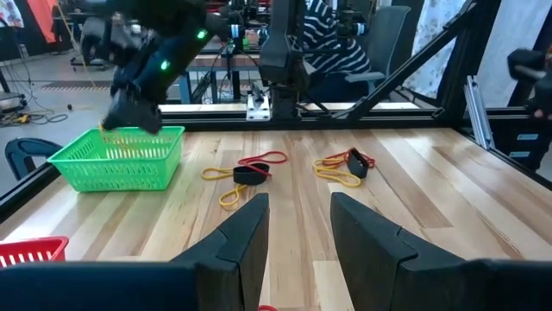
left or right the green basket @ (125, 160) ... left
delta to the red basket @ (45, 249) (gripper frame) ... left: 8.1 inches, down: 3.8 inches, forward: 3.7 inches
range to the green basket @ (125, 160) ... 14.1 inches
